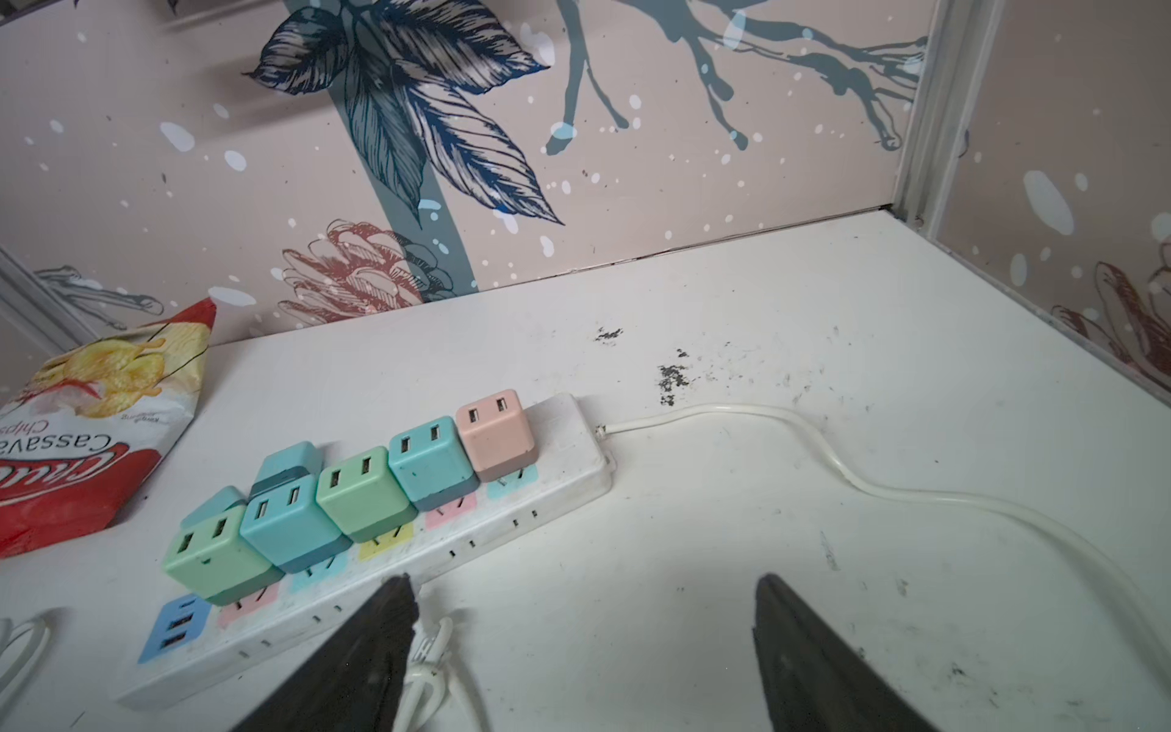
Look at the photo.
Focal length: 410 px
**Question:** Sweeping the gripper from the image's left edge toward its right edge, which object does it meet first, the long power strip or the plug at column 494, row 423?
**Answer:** The long power strip

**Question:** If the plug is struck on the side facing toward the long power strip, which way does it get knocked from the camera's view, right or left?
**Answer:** Right

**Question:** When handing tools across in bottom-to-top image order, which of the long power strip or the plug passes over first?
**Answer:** The long power strip

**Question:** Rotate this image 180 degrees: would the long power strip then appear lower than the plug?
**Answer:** No

